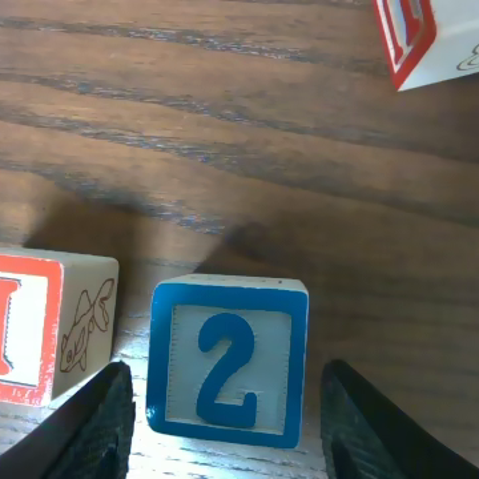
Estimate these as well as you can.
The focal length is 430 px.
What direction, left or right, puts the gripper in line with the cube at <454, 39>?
right
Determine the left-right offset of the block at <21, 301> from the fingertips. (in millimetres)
left by 40
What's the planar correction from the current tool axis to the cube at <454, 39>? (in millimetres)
right by 44, up by 72
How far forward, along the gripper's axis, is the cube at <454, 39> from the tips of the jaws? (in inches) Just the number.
0.7
